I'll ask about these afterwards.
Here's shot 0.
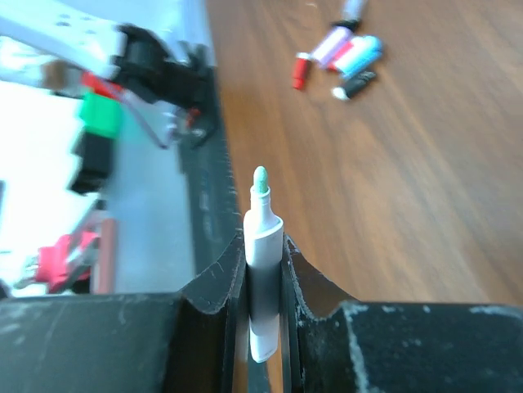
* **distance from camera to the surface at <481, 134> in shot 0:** 23 centimeters
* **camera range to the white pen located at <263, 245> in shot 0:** 10 centimeters
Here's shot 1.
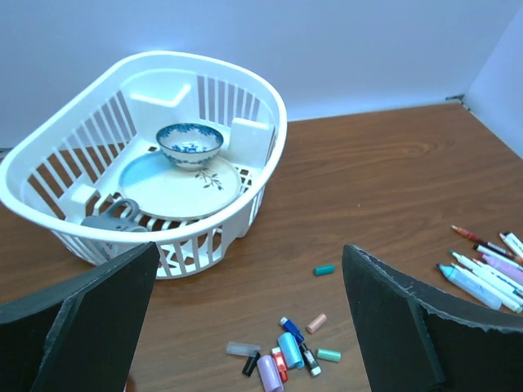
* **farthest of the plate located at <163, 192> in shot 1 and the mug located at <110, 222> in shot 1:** the plate
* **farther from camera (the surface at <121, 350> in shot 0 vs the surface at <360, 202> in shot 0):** the surface at <360, 202> in shot 0
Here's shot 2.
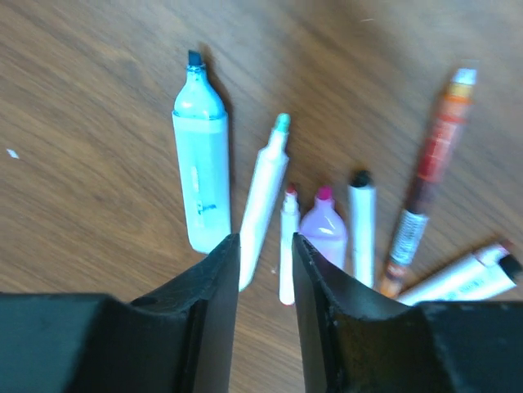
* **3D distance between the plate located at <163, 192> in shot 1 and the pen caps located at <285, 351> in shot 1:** 31 centimeters
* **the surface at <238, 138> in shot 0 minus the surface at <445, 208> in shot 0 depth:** 22 centimeters
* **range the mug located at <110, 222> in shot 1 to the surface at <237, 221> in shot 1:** 19 centimeters
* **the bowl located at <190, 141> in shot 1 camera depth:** 61 centimeters
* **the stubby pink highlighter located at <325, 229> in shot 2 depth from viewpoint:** 16 centimeters
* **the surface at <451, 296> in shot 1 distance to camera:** 9 centimeters
